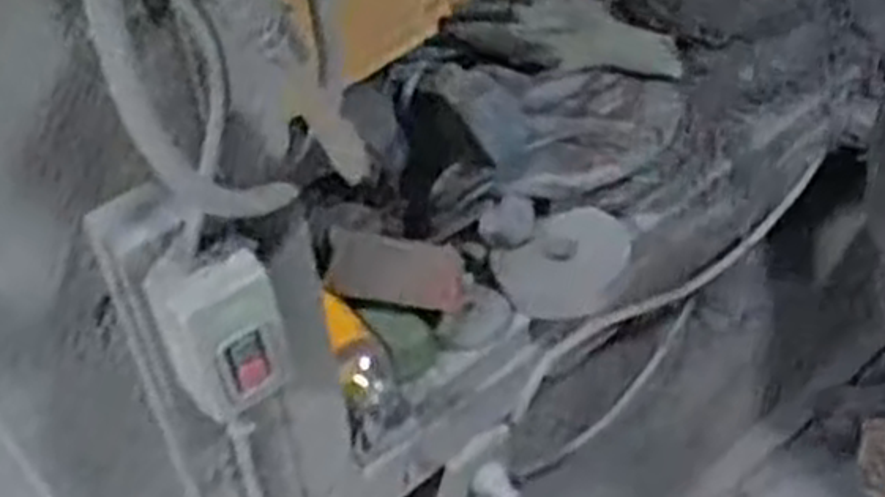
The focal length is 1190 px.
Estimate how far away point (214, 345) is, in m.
0.688
